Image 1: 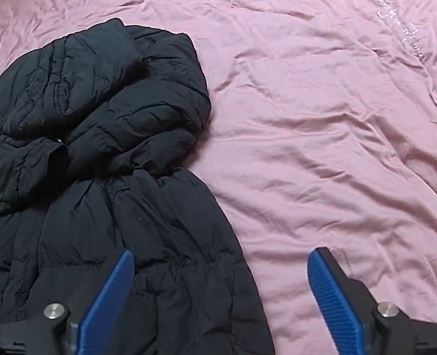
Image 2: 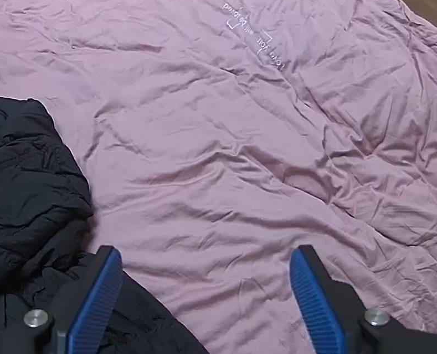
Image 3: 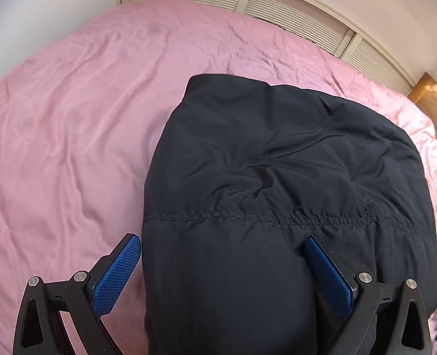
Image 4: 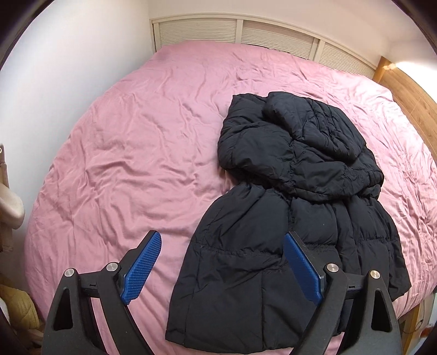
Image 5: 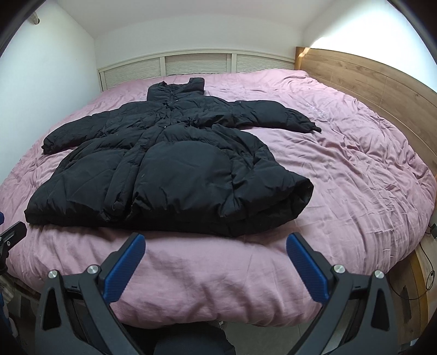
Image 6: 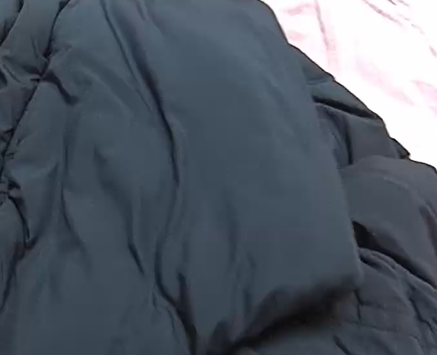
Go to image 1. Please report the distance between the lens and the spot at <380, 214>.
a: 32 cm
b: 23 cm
a
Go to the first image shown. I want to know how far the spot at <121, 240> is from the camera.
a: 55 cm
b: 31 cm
b
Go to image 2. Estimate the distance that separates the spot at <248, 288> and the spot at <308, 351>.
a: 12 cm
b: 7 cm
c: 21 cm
a
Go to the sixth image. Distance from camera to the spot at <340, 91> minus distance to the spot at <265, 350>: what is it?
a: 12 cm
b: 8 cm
a
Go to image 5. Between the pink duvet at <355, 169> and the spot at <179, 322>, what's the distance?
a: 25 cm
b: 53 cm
b
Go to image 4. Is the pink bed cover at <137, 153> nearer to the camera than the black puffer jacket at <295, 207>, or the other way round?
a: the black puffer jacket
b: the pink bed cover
a
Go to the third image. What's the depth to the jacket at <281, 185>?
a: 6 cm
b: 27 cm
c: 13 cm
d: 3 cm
c
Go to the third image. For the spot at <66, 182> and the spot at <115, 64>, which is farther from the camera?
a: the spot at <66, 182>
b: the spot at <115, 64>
b
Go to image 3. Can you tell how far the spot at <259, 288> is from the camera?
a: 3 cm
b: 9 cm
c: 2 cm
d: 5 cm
b
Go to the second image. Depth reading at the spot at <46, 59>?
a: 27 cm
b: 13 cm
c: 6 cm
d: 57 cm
d
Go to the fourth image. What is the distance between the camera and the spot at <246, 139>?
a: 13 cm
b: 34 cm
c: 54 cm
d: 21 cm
b
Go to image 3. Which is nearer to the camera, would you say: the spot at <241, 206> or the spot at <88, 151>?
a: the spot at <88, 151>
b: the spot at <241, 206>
b
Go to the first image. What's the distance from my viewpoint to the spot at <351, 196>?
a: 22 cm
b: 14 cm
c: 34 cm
c
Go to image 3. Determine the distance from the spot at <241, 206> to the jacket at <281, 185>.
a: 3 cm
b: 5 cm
a
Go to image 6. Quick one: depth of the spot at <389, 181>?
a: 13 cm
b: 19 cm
b
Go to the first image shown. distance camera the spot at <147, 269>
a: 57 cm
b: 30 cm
b
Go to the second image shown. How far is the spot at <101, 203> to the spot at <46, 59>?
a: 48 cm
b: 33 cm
b
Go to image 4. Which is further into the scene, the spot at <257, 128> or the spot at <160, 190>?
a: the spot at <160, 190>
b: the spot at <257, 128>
b
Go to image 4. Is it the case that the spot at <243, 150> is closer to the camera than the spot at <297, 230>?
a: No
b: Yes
a
